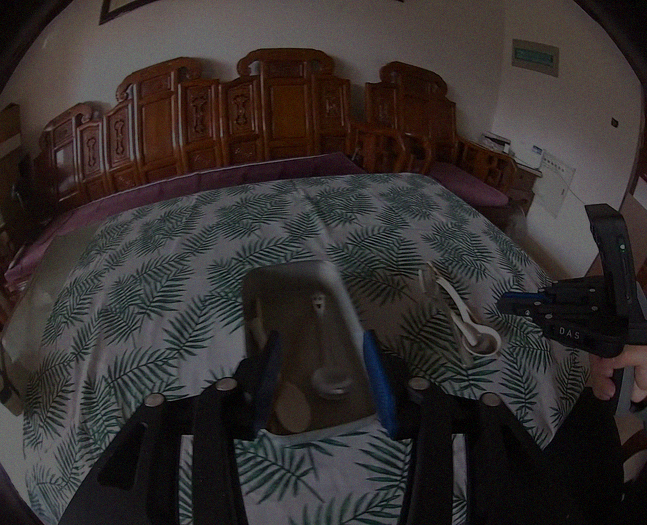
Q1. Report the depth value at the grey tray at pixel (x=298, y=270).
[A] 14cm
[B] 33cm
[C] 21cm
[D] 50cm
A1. [B]

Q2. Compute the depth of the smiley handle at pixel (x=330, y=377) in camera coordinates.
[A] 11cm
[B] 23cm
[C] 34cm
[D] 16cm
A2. [B]

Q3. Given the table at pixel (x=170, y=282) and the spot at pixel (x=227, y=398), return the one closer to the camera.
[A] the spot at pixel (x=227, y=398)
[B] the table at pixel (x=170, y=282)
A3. [A]

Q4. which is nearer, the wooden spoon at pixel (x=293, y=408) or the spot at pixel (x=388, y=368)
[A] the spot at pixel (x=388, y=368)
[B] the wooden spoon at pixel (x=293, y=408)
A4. [A]

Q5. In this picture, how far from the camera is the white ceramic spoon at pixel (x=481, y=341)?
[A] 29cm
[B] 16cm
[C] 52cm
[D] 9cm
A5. [A]

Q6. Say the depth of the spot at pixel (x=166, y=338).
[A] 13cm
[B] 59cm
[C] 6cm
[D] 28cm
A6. [D]

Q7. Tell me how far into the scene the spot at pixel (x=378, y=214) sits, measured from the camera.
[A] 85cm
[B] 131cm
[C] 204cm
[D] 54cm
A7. [D]

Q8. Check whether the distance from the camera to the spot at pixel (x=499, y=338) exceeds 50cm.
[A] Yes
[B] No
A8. [B]

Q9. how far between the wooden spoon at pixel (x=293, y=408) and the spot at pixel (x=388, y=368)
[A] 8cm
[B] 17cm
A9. [B]

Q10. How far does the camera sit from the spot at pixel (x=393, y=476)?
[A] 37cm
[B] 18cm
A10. [B]

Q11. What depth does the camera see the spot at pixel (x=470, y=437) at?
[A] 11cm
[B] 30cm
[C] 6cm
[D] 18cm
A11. [C]

